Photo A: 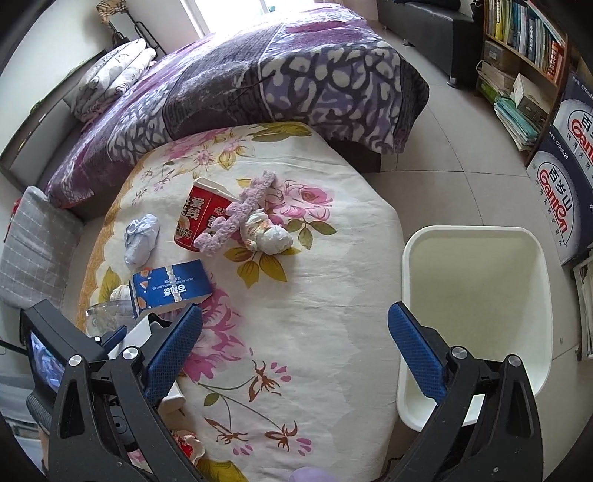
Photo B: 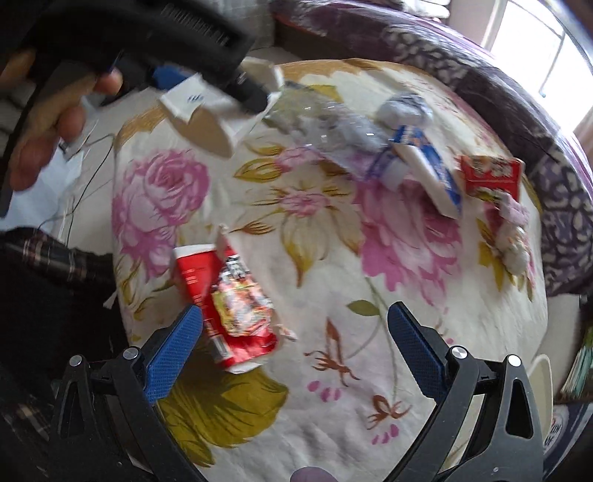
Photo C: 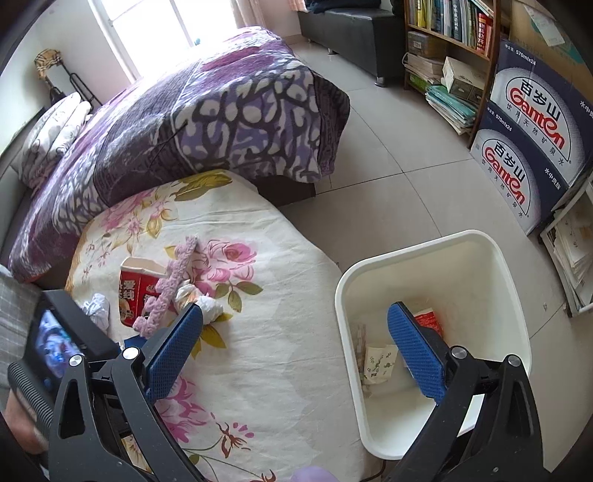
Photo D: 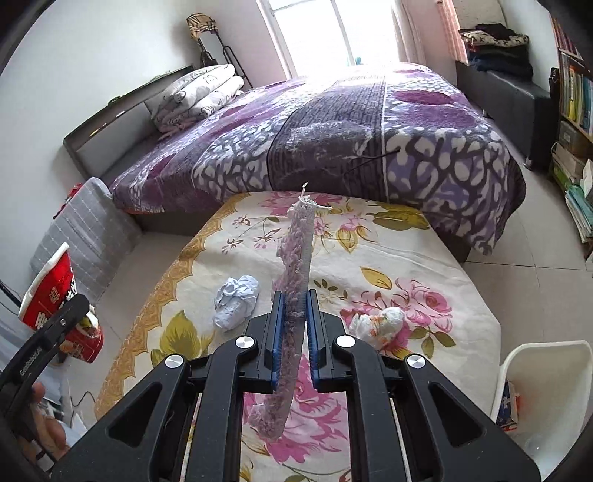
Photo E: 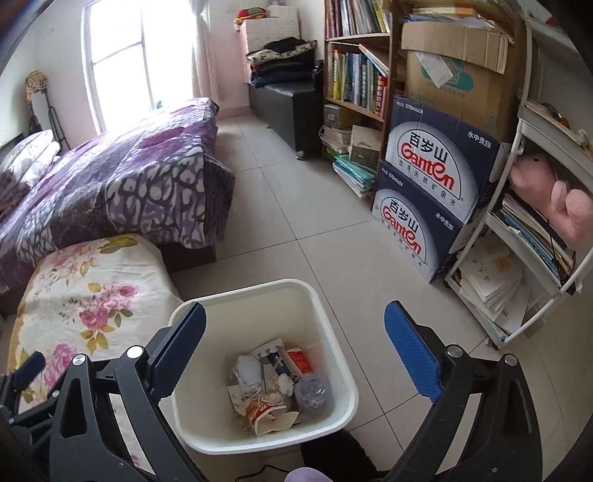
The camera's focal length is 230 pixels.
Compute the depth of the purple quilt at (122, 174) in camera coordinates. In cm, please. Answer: 45.6 cm
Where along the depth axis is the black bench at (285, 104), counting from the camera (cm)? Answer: 103.4 cm
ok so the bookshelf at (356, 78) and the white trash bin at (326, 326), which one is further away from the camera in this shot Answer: the bookshelf
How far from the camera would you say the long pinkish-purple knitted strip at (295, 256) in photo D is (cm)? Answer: 12.2 cm
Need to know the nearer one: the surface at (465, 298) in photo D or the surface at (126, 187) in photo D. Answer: the surface at (465, 298) in photo D
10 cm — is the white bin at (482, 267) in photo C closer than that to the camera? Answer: no
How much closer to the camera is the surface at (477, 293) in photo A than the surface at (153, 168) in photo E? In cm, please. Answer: 19.7 cm
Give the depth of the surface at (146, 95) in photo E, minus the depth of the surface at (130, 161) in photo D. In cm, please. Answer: 34.5 cm
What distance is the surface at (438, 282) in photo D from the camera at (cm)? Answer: 27.6 cm
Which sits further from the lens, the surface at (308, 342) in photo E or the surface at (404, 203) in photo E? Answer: the surface at (404, 203) in photo E
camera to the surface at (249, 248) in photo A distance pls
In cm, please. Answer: 25.0 cm
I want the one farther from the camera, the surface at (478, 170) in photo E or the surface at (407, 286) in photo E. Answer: the surface at (407, 286) in photo E
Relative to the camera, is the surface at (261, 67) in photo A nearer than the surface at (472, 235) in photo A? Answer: no
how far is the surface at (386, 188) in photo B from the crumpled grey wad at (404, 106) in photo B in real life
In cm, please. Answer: 12.3 cm
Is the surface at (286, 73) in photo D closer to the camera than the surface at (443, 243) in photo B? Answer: no
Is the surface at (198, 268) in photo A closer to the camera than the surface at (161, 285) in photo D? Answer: yes
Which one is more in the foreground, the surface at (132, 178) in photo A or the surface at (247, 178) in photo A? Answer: the surface at (247, 178) in photo A
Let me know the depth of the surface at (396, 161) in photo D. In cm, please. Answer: 37.9 cm
